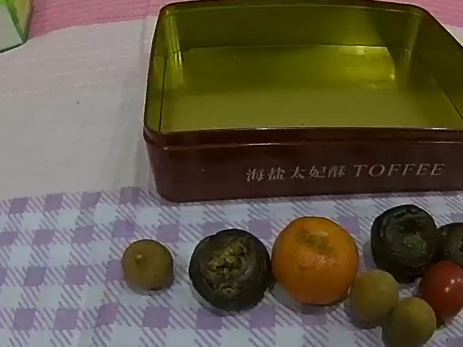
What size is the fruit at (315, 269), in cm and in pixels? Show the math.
True size ≈ 4.1 cm
Edges: (315, 216), (315, 305)
Apparent size = 305 - 216 = 89 px
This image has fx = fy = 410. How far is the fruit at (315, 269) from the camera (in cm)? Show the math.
Depth = focal length * true size / apparent size = 410 * 4.1 / 89 = 18.9 cm
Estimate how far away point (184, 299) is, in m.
0.20
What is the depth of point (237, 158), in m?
0.21
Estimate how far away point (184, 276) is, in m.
0.21
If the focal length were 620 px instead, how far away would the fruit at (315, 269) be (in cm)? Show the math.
Depth = focal length * true size / apparent size = 620 * 4.1 / 89 = 28.6 cm
